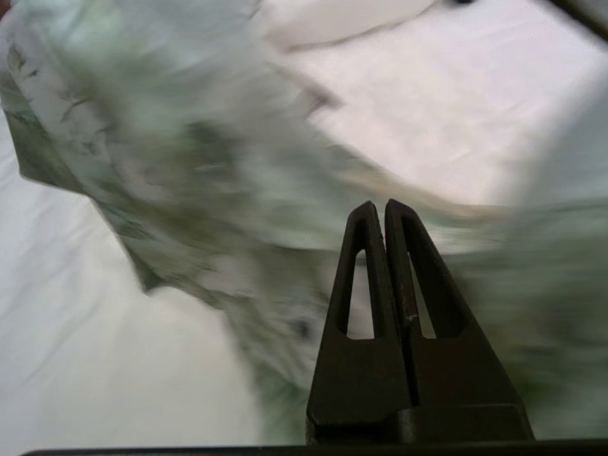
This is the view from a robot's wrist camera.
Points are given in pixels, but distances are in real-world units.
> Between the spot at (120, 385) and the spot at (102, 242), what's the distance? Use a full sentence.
The distance separating the spot at (120, 385) and the spot at (102, 242) is roughly 204 millimeters.
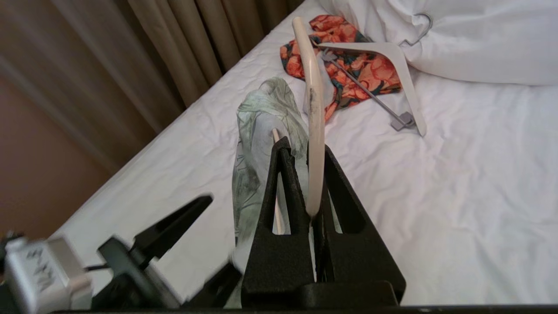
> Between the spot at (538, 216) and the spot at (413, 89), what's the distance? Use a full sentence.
The distance separating the spot at (538, 216) and the spot at (413, 89) is roughly 361 millimeters.
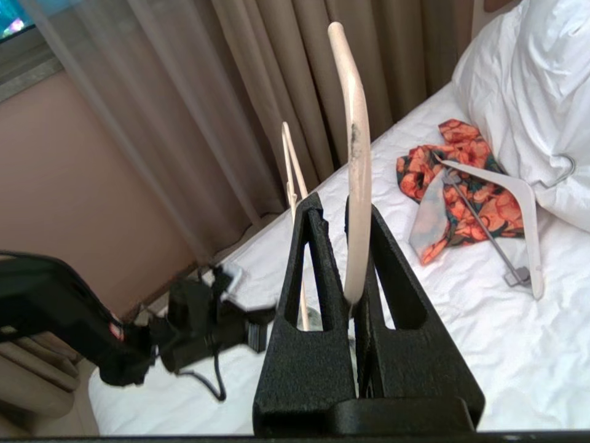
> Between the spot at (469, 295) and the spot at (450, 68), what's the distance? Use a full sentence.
The distance separating the spot at (469, 295) and the spot at (450, 68) is roughly 1621 millimeters.
